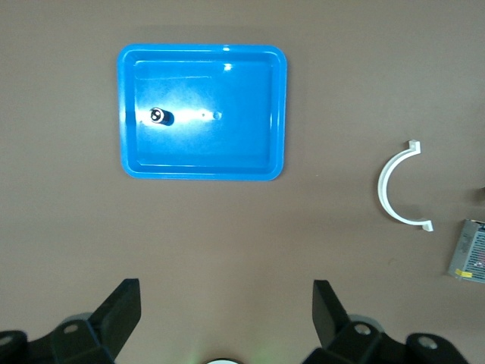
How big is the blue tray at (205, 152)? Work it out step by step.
Actual span ≈ 33.2 cm
Edges: (119, 112), (285, 112)
Span in pixels = 285 - 119 = 166 px
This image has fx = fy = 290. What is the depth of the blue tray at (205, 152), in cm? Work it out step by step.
Depth = focal length * actual span / span in pixels = 290 * 33.2 / 166 = 58.0 cm
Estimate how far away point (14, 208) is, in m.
0.65
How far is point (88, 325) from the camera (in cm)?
10.8
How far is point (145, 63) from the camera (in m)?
0.59
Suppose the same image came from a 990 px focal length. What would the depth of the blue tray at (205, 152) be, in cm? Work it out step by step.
Depth = focal length * actual span / span in pixels = 990 * 33.2 / 166 = 198.0 cm
